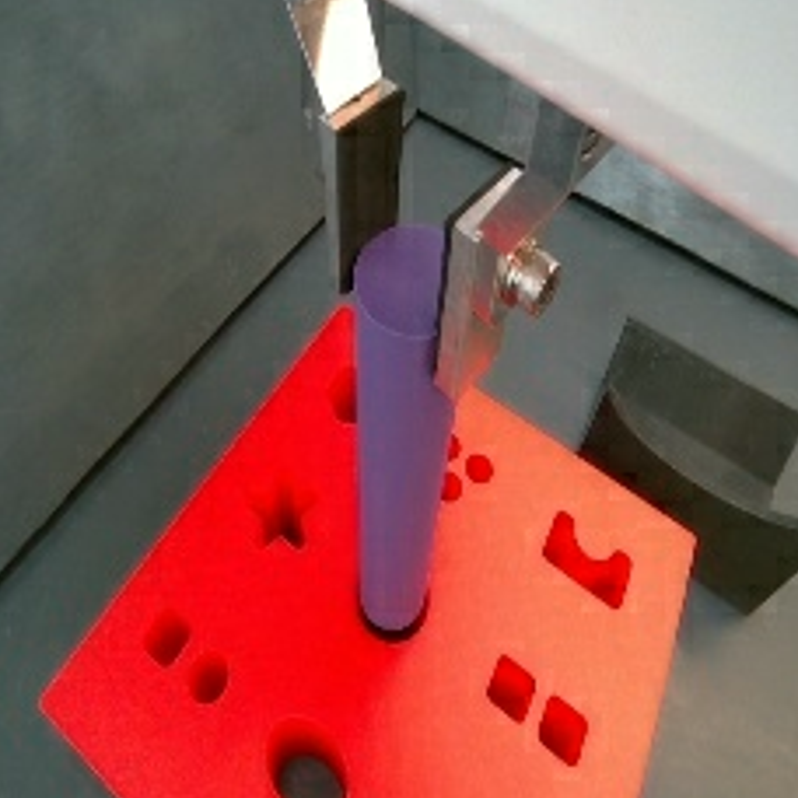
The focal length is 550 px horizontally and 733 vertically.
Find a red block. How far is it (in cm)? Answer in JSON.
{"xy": [516, 722], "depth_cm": 23.7}
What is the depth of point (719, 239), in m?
0.453
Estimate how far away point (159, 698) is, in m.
0.233
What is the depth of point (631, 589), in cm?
26.8
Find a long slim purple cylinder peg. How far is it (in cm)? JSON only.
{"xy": [404, 421], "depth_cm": 16.3}
